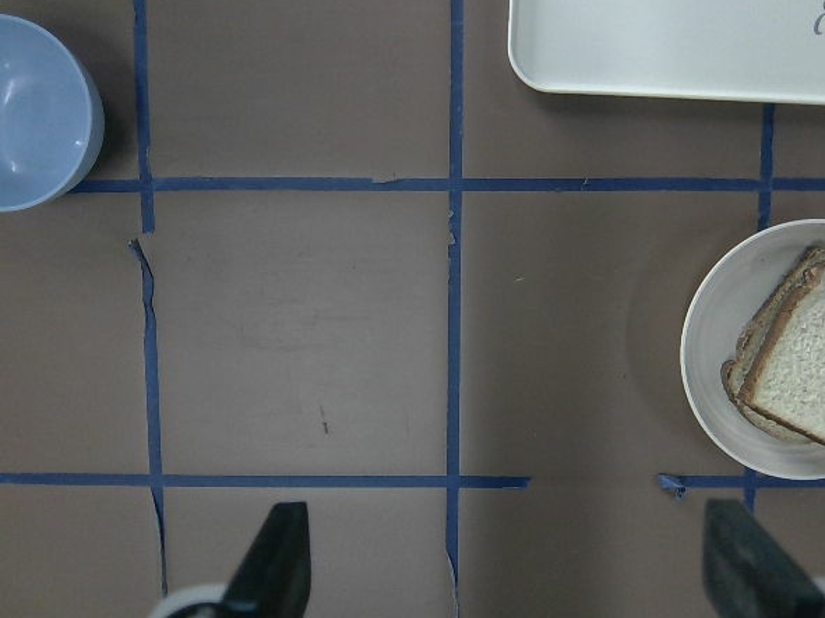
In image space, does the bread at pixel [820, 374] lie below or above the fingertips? Above
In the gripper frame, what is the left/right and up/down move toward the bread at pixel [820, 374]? 26.5 cm right, then 4.4 cm down
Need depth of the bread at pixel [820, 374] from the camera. Around 48.5 cm
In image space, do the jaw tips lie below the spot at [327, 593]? No
